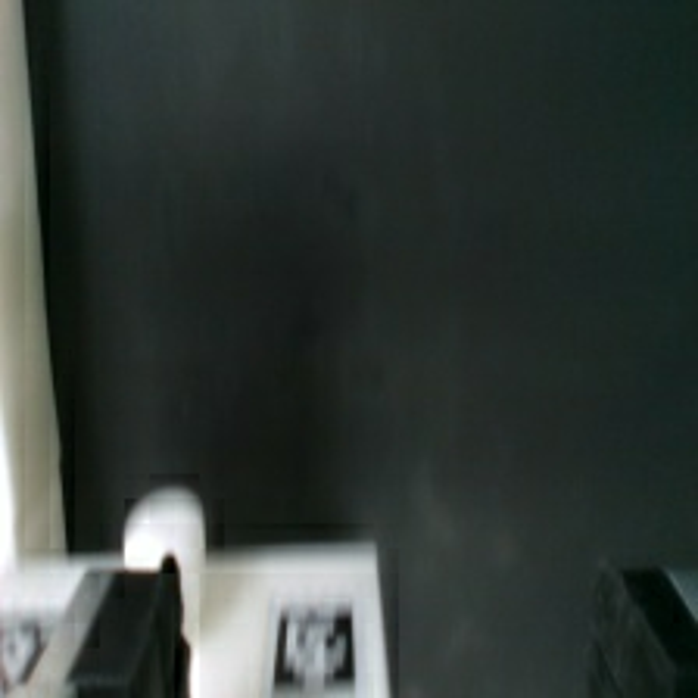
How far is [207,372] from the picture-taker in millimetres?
190

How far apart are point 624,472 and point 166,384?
187 mm

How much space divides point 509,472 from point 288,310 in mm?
98

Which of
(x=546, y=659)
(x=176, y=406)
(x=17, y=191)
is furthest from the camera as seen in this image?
(x=546, y=659)

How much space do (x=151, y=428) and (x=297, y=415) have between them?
2.23 inches

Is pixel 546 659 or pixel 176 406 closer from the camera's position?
pixel 176 406

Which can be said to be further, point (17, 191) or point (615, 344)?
point (615, 344)

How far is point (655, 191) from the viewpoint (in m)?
0.189

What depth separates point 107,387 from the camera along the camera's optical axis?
0.189m

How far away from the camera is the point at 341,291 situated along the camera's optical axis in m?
0.188

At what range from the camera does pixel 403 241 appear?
187 mm

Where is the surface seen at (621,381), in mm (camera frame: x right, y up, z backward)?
(108, -9, -200)

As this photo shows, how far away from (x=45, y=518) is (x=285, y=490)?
0.087 meters

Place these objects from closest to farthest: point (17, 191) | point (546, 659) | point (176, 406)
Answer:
point (17, 191), point (176, 406), point (546, 659)

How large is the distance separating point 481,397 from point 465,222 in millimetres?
40

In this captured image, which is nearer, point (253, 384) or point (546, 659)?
point (253, 384)

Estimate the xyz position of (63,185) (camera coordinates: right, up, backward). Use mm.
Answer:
(-104, 32, -177)

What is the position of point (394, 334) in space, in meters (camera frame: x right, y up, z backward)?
(0.016, 0.002, -0.192)

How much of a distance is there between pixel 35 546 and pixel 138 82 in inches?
3.91

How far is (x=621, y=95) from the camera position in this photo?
0.183 m

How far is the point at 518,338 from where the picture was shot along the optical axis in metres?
0.195

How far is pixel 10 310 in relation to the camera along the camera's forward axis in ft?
0.525

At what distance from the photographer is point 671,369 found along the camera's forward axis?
0.200m
